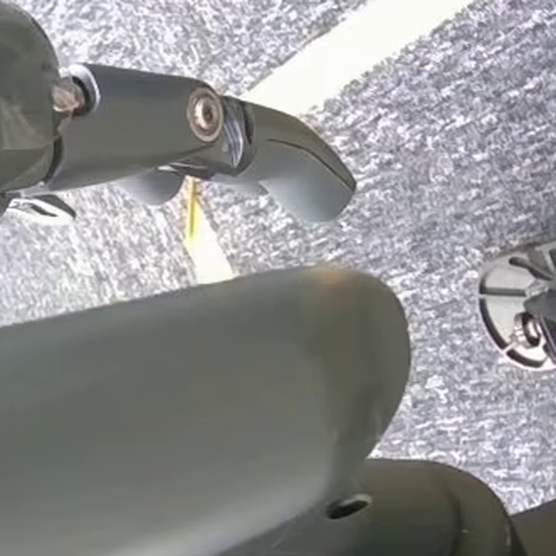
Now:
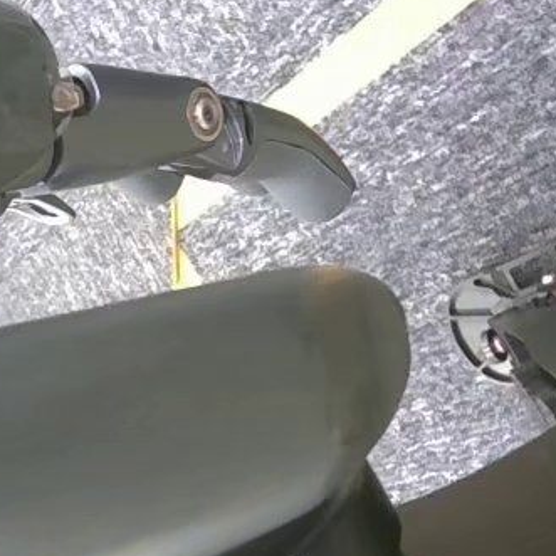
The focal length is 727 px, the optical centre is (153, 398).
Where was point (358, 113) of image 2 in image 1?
[402, 70]
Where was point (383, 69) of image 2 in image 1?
[435, 24]
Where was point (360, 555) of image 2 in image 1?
out of view
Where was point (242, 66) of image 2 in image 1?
[280, 8]
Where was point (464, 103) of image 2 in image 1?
[519, 68]
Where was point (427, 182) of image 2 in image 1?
[469, 150]
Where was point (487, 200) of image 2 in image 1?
[532, 175]
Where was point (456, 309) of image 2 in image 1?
[485, 288]
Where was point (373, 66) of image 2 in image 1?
[425, 19]
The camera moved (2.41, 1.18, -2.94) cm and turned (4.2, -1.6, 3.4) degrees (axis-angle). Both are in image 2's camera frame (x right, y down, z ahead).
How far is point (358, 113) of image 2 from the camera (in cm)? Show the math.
Match in image 1: (402, 70)
Lens distortion: small
Corrected for the turn = (402, 70) rotated by (-4.2, 1.6, -3.4) degrees = (399, 115)
Parallax in x = 399 - 358 = 41 px
Pixels from centre = 399 - 153 = 246 px
Depth = (focal length · move right - pixels from centre · move ahead) / parallax = (727 · 2.41 - 246 · (-2.94)) / 41 = (1752.07 - (-723.24)) / 41 = 2475.31 / 41 = 60.4 cm
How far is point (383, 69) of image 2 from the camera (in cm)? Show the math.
Match in image 1: (435, 24)
Lens distortion: small
Corrected for the turn = (435, 24) rotated by (-4.2, 1.6, -3.4) degrees = (428, 69)
Parallax in x = 428 - 383 = 45 px
Pixels from centre = 428 - 153 = 275 px
Depth = (focal length · move right - pixels from centre · move ahead) / parallax = (727 · 2.41 - 275 · (-2.94)) / 45 = (1752.07 - (-808.5)) / 45 = 2560.57 / 45 = 56.9 cm
